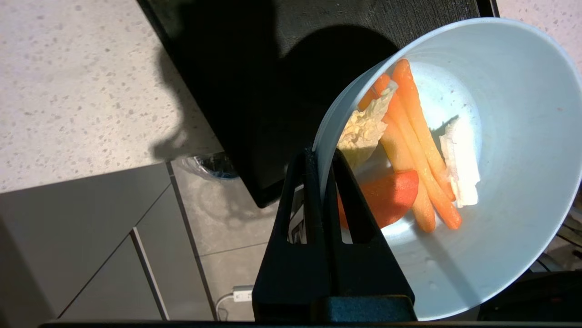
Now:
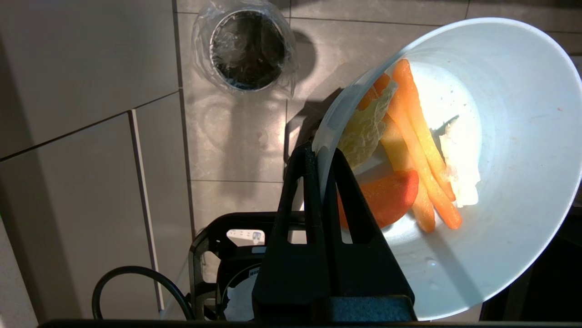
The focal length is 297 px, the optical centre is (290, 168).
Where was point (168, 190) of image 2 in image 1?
[180, 280]
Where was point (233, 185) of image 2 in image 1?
[241, 252]
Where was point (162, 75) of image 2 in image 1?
[153, 179]
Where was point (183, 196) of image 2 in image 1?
[195, 277]
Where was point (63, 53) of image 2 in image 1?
[66, 220]
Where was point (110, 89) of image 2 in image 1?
[111, 223]
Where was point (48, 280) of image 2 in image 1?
out of view
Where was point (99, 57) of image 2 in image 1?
[96, 202]
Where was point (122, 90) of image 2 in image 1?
[121, 217]
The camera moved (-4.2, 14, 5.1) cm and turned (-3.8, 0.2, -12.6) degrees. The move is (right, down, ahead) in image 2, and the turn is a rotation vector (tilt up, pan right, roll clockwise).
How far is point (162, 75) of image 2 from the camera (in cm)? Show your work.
In image 1: (153, 179)
Lens distortion: small
Without the rotation = (153, 179) rotated by (3.8, -0.2, 12.6) degrees = (154, 129)
Disparity in y = 129 - 75 = 54 px
Pixels from centre = 129 - 168 = -39 px
Depth = (focal length * move down - pixels from centre * move ahead) / disparity = (297 * 14 - (-39) * 5.1) / 54 = (4158 - (-198.9)) / 54 = 4356.9 / 54 = 80.7 cm
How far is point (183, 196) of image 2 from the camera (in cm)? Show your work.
In image 1: (195, 277)
Lens distortion: small
Without the rotation = (195, 277) rotated by (3.8, -0.2, 12.6) degrees = (177, 233)
Disparity in y = 233 - 196 = 37 px
Pixels from centre = 233 - 168 = 65 px
Depth = (focal length * move down - pixels from centre * move ahead) / disparity = (297 * 14 - 65 * 5.1) / 37 = (4158 - 331.5) / 37 = 3826.5 / 37 = 103.4 cm
